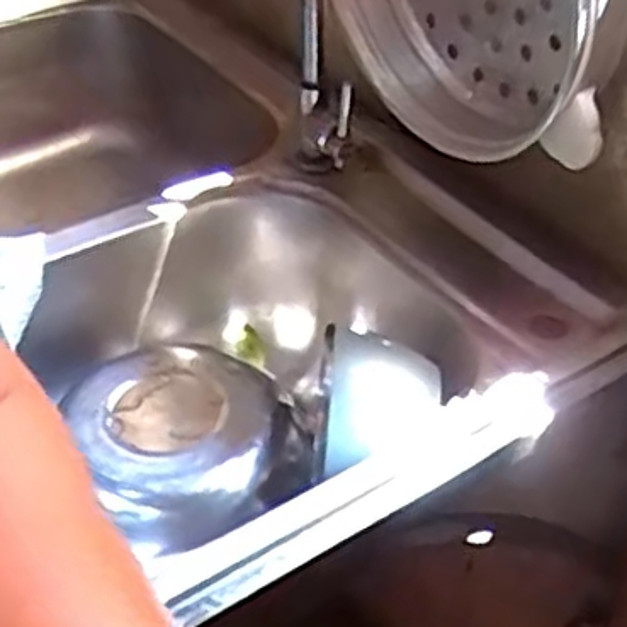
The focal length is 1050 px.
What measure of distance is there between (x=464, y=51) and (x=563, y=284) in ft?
0.62

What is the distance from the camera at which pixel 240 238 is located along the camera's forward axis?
2.826 ft

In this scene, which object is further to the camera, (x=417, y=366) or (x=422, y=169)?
(x=422, y=169)

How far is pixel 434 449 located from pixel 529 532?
157mm

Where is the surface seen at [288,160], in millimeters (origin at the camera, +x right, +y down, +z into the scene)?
(-21, -131, 894)

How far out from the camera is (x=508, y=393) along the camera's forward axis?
64.7 centimetres

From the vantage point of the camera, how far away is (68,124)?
1140mm

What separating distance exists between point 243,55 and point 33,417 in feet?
2.28

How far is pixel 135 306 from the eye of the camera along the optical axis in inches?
34.15

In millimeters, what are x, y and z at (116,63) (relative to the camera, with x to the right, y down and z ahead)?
(-208, -264, 1110)

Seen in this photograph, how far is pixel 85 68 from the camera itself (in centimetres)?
112.7

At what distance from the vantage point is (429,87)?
30.33 inches

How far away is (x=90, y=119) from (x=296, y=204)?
0.37m

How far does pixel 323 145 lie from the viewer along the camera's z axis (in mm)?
833

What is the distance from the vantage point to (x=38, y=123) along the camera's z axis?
114.3 cm

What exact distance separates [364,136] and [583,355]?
11.58 inches

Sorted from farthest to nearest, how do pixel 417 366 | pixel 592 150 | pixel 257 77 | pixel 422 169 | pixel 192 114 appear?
pixel 192 114 > pixel 257 77 > pixel 422 169 > pixel 417 366 > pixel 592 150

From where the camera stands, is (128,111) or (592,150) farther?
(128,111)

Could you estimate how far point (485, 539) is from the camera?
2.174 ft

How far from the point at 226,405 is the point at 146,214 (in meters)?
0.17

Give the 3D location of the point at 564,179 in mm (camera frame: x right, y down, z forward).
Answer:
(180, -96, 740)

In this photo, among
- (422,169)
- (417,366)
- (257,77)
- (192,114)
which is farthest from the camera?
(192,114)

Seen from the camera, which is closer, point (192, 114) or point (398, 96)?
point (398, 96)
